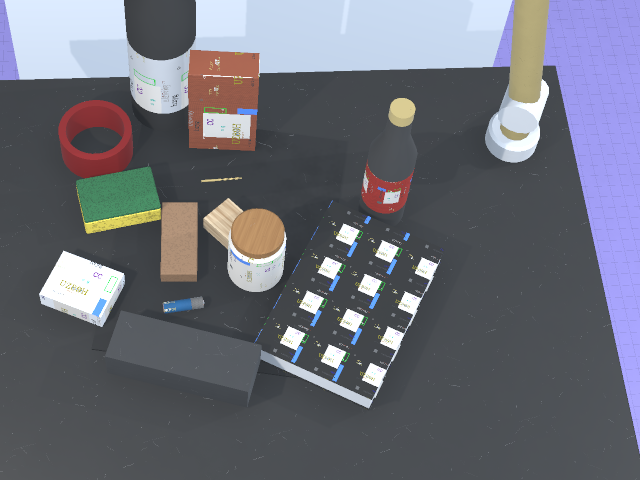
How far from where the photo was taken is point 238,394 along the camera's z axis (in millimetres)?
1626

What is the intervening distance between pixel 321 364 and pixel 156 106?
1.373 feet

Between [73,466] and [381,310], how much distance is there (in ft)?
1.371

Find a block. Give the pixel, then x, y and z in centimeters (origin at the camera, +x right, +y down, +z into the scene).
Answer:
(183, 358), at (-16.3, 14.1, 162.9)

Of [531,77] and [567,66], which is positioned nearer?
[531,77]

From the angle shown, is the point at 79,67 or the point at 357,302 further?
the point at 79,67

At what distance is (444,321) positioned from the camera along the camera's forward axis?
1.736 m

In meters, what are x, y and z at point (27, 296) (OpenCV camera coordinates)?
(-0.366, 0.071, 1.710)

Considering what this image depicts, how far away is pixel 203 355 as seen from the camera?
1.633 meters

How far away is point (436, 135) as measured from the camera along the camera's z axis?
1.880 metres

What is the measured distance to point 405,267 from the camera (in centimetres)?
173.0

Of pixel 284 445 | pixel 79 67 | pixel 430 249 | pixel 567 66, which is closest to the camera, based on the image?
pixel 284 445

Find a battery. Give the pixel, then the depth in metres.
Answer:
[183, 305], 1.702 metres

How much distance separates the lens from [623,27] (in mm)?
2971

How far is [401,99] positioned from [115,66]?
0.805 meters

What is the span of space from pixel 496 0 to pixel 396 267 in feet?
2.223

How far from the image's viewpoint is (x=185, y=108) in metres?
1.824

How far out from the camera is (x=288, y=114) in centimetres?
187.9

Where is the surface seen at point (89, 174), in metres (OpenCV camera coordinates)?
(-0.303, -0.086, 1.793)
